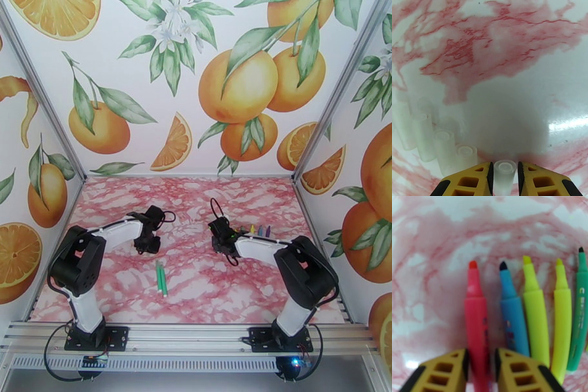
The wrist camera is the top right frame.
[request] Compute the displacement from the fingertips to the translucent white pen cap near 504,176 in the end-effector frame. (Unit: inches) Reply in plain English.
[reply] Approximately 0.1 in to the left, 0.1 in down and 0.3 in back.
